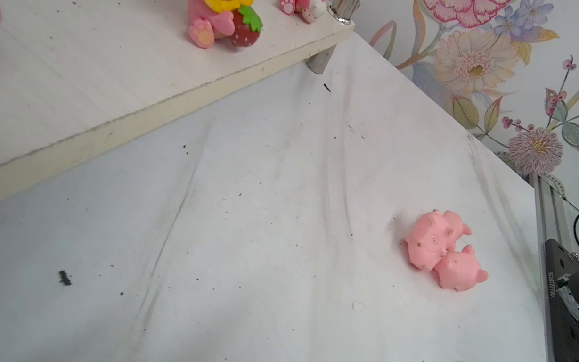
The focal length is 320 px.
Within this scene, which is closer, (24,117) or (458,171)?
(24,117)

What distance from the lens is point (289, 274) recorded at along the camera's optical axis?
21.1 centimetres

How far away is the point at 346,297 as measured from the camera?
0.217 metres

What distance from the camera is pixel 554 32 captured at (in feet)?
1.583

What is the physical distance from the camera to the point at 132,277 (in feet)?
0.568

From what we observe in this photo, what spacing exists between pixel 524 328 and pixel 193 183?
0.322m

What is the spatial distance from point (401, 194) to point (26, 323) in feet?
0.977

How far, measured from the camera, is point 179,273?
184mm

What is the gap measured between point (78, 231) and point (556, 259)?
19.45 inches

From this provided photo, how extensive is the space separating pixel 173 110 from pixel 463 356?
10.16 inches

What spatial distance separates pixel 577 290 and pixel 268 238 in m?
0.335

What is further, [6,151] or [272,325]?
[272,325]

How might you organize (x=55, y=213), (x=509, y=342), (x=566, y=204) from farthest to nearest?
(x=566, y=204)
(x=509, y=342)
(x=55, y=213)

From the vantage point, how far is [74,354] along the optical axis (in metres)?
0.144

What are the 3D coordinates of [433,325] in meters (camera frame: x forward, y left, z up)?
(0.232, -0.114, -0.107)

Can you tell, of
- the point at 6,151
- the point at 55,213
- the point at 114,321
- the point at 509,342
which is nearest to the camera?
the point at 6,151

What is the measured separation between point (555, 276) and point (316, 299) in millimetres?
332

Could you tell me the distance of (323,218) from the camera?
256 millimetres

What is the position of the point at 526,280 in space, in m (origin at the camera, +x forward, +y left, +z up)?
(0.326, -0.269, -0.105)

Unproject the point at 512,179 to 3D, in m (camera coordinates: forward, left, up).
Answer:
(0.487, -0.369, 0.002)

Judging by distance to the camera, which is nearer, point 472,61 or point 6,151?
point 6,151

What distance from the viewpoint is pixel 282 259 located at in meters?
0.216

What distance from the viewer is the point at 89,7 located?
7.48 inches
